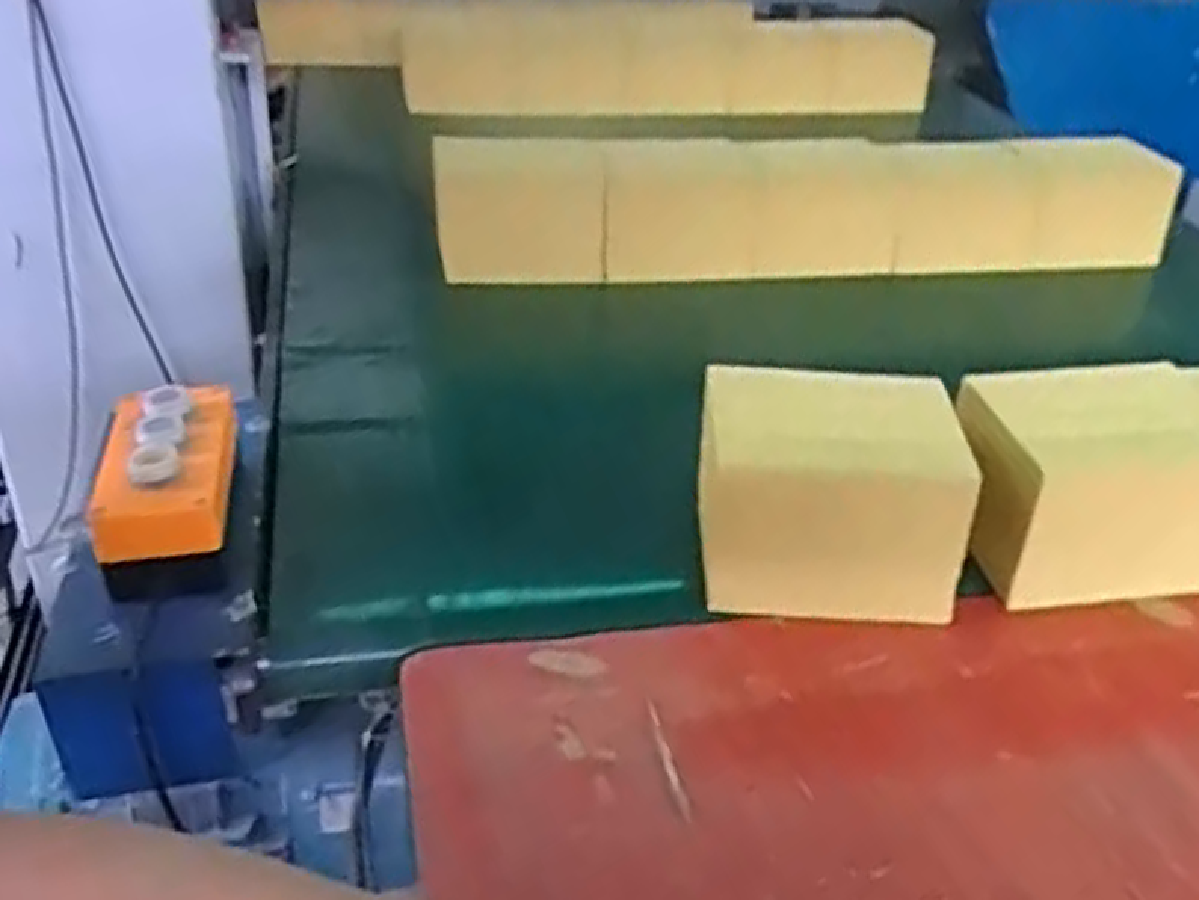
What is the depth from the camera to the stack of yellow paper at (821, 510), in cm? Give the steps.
Opposite edges: (697, 491), (980, 491)
Real size across the view: about 19.0 cm
Size in the image = 980 - 697 = 283 px
Focal length: about 1160 px
Depth = focal length * real size / size in the image = 1160 * 19.0 / 283 = 77.9 cm
